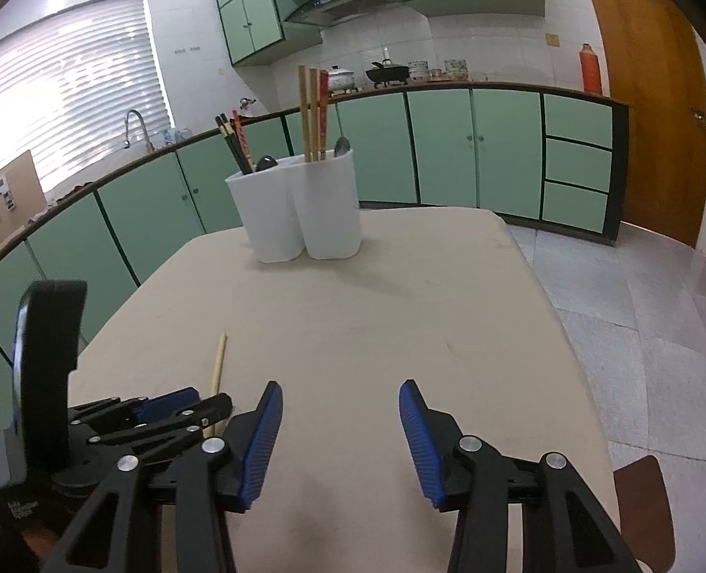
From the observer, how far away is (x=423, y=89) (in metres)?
1.30

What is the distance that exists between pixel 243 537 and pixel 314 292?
0.748 feet

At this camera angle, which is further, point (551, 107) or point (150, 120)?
point (150, 120)

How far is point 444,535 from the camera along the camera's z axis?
103 mm

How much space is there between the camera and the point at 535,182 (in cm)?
126.2

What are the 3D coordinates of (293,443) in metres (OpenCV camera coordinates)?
(-0.035, 0.095, 0.162)

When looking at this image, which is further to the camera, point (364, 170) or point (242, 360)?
point (364, 170)

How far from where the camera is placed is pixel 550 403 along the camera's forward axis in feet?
0.49

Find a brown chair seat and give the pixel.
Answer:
(644,510)

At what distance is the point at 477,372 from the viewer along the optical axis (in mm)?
185

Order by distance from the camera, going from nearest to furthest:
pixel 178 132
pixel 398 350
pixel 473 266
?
pixel 398 350, pixel 473 266, pixel 178 132

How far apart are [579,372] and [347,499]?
17.5cm

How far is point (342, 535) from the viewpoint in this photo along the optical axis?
0.365 feet

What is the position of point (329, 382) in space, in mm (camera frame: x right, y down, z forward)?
(-16, 66, 201)

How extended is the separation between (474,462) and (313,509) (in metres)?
0.11

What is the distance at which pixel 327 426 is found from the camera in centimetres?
17.0

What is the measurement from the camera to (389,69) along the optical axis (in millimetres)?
1464

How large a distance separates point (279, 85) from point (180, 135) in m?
1.11
